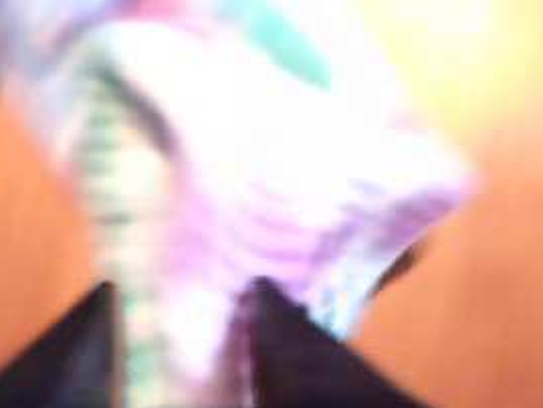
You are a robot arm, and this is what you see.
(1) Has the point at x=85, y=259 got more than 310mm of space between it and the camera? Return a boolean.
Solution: false
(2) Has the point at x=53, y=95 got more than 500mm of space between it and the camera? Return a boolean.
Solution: false
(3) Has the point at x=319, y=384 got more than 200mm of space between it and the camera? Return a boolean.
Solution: false
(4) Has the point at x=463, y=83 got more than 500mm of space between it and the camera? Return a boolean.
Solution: false
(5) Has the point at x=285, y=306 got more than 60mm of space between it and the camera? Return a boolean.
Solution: true
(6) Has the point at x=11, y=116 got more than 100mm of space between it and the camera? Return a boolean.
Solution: true
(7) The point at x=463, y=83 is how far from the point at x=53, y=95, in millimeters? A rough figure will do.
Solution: 102mm
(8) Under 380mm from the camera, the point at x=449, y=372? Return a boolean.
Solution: true
